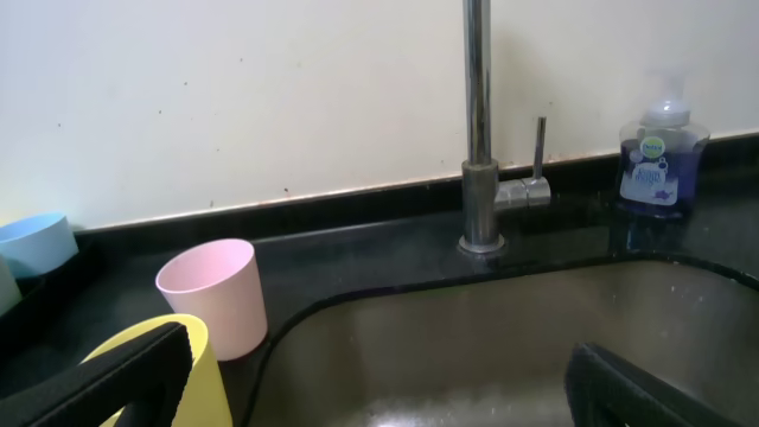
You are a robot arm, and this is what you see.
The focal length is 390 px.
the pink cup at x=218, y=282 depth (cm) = 29.0
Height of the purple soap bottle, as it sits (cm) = 12.2
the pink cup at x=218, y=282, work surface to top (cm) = 8.3
